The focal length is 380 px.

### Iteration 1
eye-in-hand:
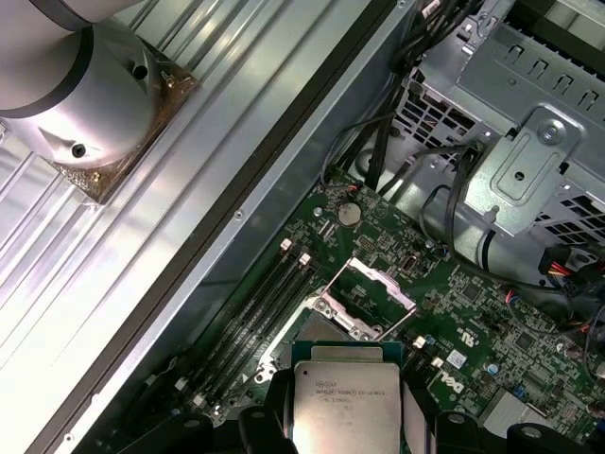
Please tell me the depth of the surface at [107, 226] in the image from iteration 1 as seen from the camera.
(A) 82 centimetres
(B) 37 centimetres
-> (B)

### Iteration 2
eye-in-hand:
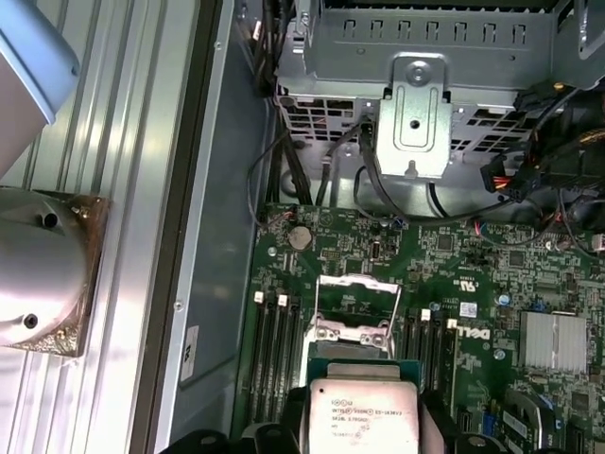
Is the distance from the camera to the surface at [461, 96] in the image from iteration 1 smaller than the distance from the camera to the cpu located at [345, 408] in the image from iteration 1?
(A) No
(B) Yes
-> (A)
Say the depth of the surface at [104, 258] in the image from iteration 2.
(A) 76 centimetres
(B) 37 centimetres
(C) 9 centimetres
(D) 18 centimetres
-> (B)

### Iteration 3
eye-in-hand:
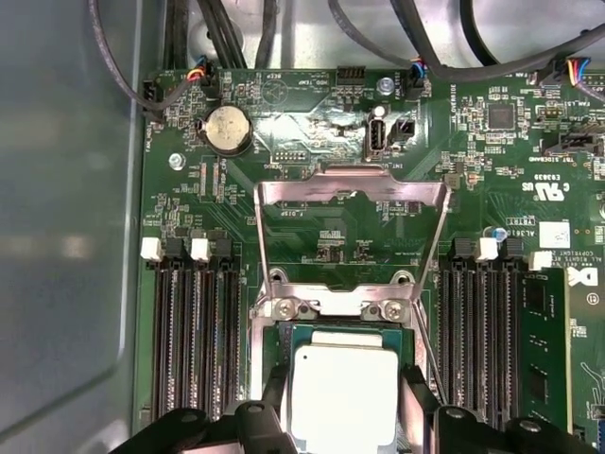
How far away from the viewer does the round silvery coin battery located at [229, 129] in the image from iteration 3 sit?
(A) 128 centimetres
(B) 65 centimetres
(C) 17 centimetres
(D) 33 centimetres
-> (C)
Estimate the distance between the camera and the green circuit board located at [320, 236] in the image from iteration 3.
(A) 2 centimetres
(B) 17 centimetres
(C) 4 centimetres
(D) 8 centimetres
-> (B)
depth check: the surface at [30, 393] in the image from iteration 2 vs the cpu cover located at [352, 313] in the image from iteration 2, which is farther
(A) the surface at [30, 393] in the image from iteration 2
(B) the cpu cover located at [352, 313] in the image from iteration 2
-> (A)
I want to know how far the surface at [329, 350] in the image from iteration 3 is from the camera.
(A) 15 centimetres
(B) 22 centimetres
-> (A)
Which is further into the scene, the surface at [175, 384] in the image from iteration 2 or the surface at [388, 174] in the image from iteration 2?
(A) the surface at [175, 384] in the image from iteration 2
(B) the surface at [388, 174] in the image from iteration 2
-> (B)
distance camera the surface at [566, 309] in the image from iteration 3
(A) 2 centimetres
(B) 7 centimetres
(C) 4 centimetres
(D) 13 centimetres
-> (D)
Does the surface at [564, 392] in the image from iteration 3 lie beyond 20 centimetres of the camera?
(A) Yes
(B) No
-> (B)
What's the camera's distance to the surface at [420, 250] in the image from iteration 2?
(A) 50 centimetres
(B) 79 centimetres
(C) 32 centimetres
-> (C)
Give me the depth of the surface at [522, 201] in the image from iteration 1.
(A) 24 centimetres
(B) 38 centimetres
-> (A)
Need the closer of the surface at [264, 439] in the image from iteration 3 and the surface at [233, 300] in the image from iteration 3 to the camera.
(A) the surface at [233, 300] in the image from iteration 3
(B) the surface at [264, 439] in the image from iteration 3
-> (B)
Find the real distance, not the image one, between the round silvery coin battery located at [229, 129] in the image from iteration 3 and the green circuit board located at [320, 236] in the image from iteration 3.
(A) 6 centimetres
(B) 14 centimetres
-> (A)
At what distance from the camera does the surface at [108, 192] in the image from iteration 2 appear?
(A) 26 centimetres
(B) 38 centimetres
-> (B)
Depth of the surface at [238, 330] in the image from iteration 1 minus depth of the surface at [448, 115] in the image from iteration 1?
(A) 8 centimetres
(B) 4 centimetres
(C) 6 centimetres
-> (C)
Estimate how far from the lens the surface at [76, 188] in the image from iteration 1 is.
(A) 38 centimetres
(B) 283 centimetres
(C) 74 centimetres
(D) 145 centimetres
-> (A)
